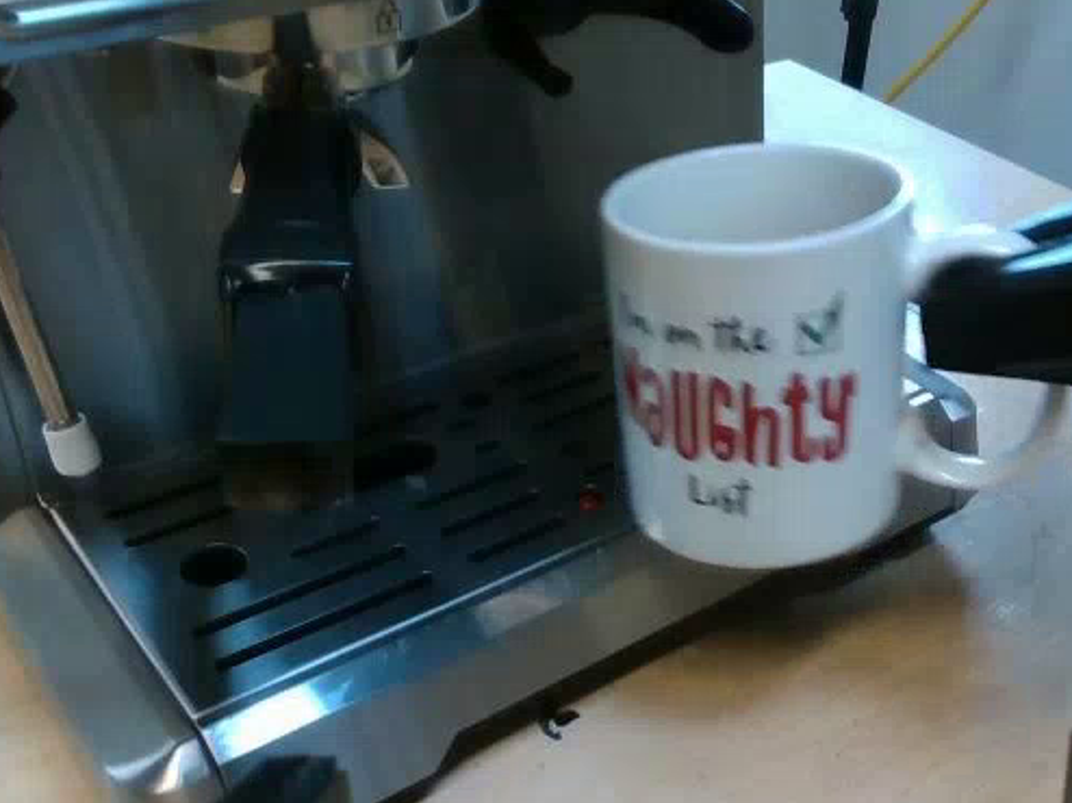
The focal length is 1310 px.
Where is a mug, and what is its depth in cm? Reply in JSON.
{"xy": [758, 359], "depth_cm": 32.5}
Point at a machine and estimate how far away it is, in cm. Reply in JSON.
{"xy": [454, 207], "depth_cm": 43.7}
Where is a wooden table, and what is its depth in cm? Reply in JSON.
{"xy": [866, 793], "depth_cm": 40.7}
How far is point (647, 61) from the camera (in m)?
0.46
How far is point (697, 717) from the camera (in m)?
0.43
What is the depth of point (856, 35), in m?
1.27
